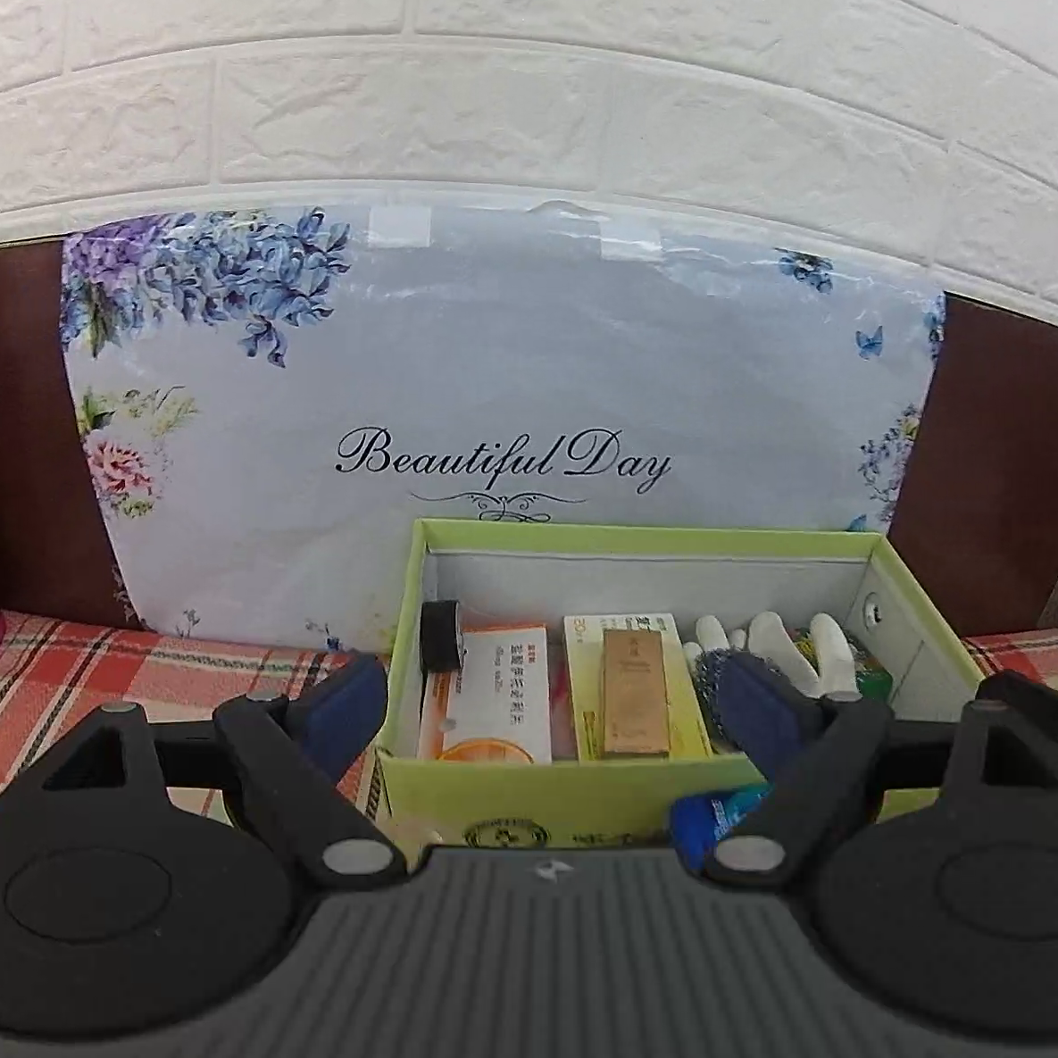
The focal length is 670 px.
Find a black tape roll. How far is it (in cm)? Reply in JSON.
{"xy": [444, 648], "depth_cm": 33.6}
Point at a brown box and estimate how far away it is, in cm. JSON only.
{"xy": [632, 656], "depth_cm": 32.6}
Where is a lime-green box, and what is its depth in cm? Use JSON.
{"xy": [528, 572], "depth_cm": 36.8}
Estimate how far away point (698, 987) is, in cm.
4.3
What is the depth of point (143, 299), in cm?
27.7
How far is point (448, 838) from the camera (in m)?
0.244
